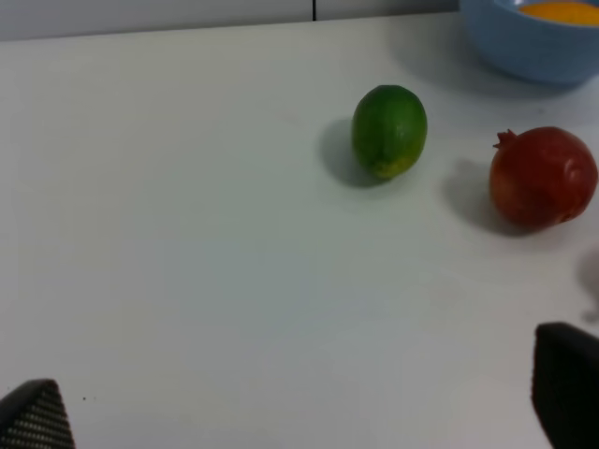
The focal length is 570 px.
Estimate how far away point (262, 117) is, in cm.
54.2
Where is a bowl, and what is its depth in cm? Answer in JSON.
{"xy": [533, 49], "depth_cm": 50.3}
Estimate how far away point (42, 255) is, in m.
0.439
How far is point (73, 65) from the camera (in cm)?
60.3
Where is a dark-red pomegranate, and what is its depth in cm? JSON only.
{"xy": [544, 168], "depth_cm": 39.5}
